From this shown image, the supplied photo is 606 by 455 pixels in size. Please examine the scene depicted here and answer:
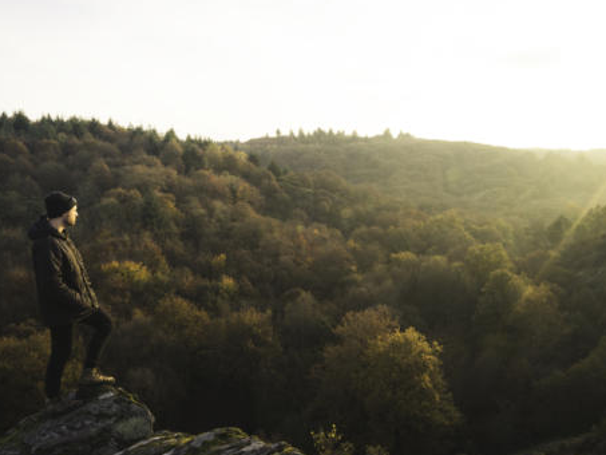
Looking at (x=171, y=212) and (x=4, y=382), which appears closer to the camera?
(x=4, y=382)

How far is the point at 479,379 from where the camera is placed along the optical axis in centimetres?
3519

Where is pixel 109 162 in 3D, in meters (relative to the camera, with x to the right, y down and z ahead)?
(-35.11, -11.78, 71.70)

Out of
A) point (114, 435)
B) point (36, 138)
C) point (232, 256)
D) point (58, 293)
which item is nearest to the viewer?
point (58, 293)

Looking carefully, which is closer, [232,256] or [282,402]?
[282,402]

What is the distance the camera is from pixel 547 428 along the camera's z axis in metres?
28.6

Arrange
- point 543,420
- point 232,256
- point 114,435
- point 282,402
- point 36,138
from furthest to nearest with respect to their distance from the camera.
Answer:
point 36,138 → point 232,256 → point 282,402 → point 543,420 → point 114,435

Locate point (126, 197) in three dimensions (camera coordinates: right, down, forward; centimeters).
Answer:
(-2591, -444, 5819)

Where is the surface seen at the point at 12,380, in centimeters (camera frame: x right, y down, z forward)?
(-2138, 1129, 2976)

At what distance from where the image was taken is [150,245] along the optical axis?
5087 cm

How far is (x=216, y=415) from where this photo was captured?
113 feet

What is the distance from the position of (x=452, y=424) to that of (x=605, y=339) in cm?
1544

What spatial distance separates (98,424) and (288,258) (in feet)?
149

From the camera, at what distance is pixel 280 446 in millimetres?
6532

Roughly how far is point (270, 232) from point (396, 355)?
106ft

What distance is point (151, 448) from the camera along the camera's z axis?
22.8ft

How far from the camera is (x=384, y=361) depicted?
3082cm

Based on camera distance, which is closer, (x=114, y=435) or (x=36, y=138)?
(x=114, y=435)

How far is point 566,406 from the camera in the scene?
2911 centimetres

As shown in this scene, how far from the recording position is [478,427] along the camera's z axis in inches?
1227

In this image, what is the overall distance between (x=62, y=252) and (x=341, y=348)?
3012cm

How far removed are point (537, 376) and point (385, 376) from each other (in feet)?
48.2

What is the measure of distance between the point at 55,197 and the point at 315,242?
173 feet
